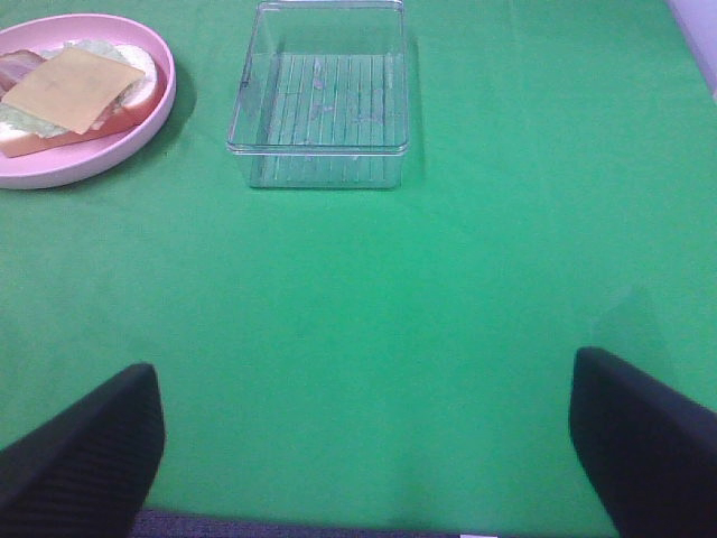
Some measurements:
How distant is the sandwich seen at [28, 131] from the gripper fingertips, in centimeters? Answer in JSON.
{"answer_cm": 43.8}
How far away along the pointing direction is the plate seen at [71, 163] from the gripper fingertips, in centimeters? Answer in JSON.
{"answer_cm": 35.1}
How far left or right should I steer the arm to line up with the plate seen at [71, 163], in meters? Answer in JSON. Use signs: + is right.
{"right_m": -0.223}
